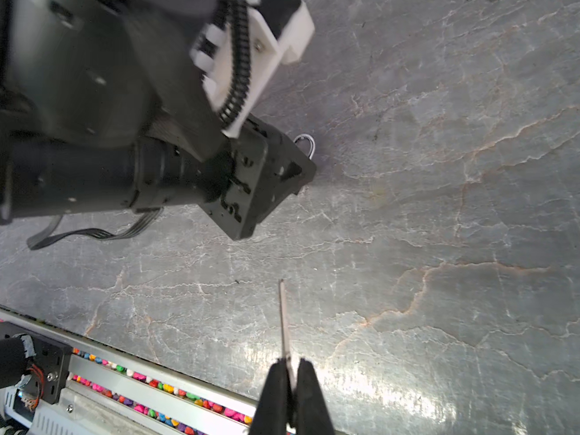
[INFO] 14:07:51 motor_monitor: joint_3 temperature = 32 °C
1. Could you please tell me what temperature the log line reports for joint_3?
The log line reports a temperature of 32 °C for joint_3.
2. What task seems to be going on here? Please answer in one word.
Gripping
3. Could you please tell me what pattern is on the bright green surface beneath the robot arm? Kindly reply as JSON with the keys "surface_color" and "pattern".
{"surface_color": "grey, not bright green", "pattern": "marble-like veins"}
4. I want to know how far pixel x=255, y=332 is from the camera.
0.302 m
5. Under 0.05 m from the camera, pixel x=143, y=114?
Nope
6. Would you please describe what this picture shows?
A dark gripper at the bottom edge holds a thin stick-like object over a grey, marble-veined surface, with a black robotic arm at the upper left and a metal rail with a row of colourful bits at the lower left.
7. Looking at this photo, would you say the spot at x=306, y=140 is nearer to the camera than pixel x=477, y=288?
Nope
